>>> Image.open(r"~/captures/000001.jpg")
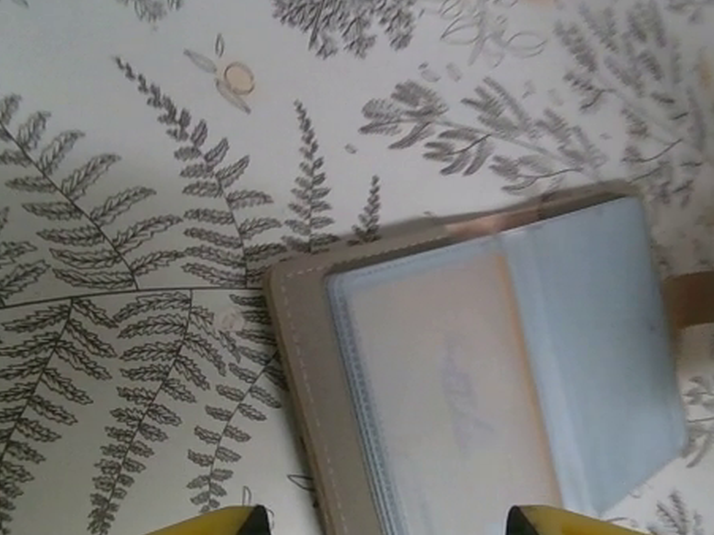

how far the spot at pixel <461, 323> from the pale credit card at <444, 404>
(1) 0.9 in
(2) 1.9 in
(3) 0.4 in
1
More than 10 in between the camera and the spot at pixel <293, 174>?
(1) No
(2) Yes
1
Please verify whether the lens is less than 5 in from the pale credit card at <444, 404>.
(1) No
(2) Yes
1
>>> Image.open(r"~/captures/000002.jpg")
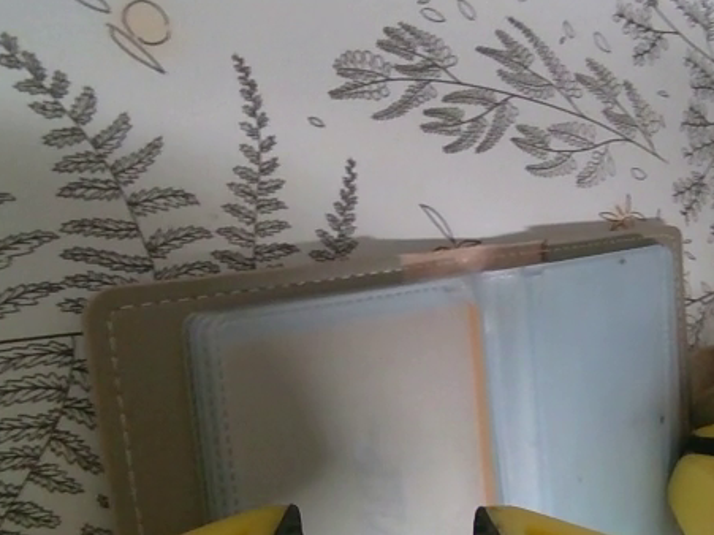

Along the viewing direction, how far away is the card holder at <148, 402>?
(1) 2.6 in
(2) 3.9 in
2
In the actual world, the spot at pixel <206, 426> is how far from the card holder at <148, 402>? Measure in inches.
0.4 in.
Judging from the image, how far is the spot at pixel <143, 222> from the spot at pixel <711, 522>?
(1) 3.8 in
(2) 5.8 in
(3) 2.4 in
2
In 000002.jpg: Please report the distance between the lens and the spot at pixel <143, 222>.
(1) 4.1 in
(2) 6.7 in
1
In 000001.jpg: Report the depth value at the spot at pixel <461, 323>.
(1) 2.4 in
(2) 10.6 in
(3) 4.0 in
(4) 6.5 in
4
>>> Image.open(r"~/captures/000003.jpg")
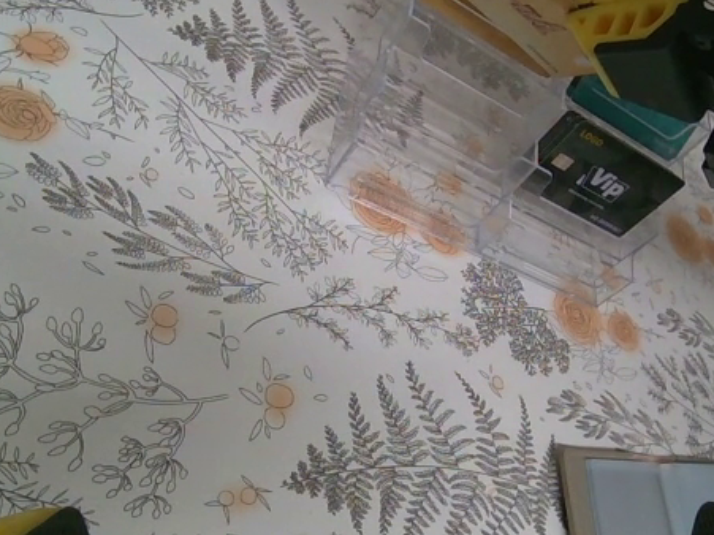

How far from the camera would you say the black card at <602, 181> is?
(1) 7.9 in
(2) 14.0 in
2
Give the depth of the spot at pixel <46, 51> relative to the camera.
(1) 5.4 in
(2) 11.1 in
2
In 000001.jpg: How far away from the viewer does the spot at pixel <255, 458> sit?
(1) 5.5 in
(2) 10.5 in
1
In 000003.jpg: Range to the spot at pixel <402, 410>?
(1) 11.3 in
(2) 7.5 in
1
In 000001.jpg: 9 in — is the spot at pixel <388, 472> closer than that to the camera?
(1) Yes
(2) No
1
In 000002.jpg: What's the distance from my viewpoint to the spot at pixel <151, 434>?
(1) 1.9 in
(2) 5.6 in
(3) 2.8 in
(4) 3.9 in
4
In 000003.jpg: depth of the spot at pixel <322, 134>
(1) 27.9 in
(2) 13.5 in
2
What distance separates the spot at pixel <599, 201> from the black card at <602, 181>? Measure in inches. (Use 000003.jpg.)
0.6 in.
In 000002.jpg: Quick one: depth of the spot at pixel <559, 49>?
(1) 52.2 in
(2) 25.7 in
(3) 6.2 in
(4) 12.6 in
3
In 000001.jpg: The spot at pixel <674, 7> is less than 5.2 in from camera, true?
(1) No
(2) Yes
1
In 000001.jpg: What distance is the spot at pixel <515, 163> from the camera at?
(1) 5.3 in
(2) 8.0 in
2
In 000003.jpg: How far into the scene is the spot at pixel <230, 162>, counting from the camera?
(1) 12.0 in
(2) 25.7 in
1
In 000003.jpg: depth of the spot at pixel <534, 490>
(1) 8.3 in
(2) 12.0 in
2
